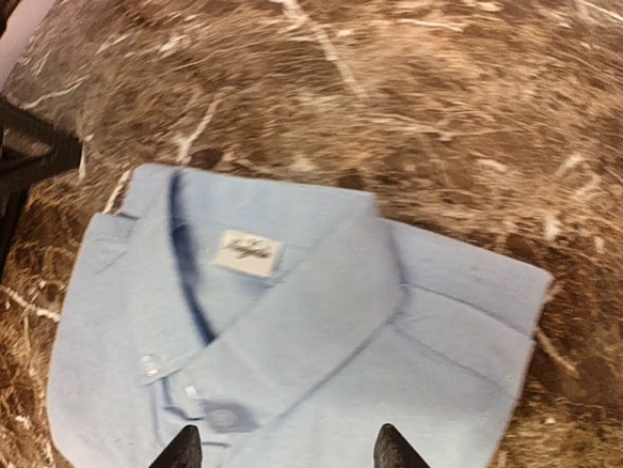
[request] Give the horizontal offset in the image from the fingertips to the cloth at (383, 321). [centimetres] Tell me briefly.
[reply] From here, 4.5 cm to the right.
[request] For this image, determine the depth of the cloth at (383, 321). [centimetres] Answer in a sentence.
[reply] It's roughly 16.6 cm from the lens.
